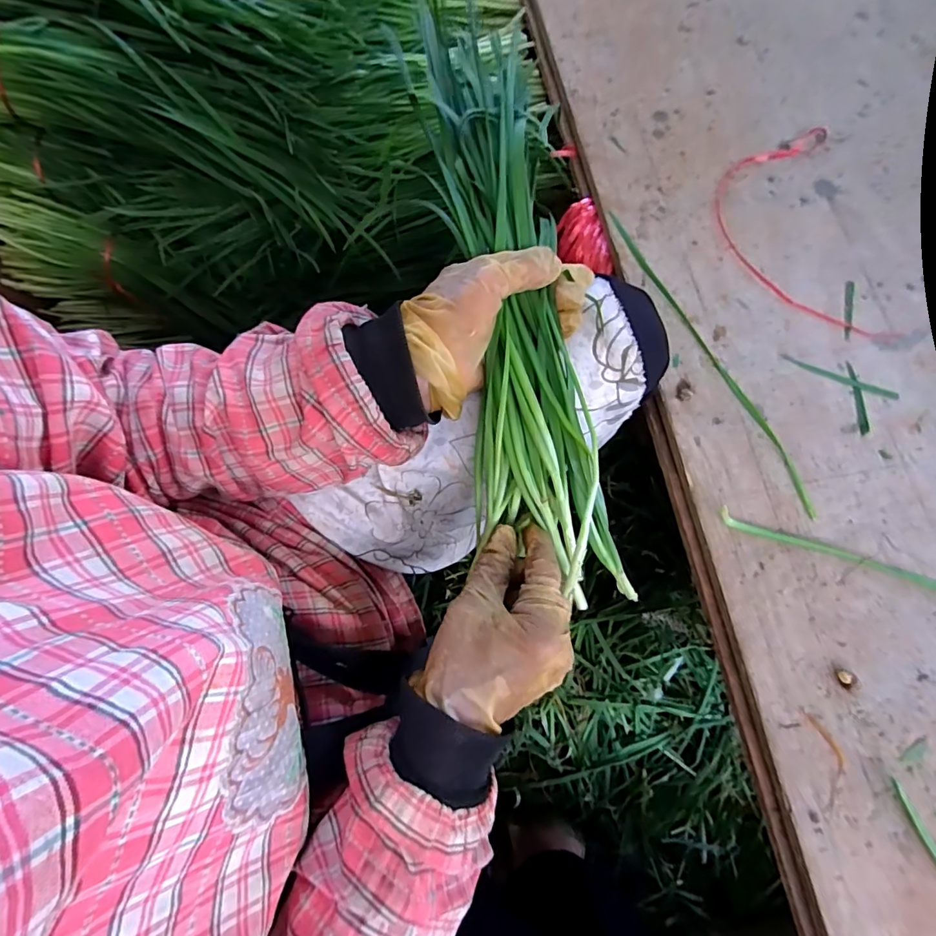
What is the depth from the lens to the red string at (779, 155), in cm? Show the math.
Edge pixels: (808, 130), (891, 347)
Real size across the view: about 20.5 cm
Size in the image = sqrt((891 - 808)^2 + (347 - 130)^2) = 232 px
Focal length: about 470 px
Depth = focal length * real size / size in the image = 470 * 20.5 / 232 = 41.5 cm
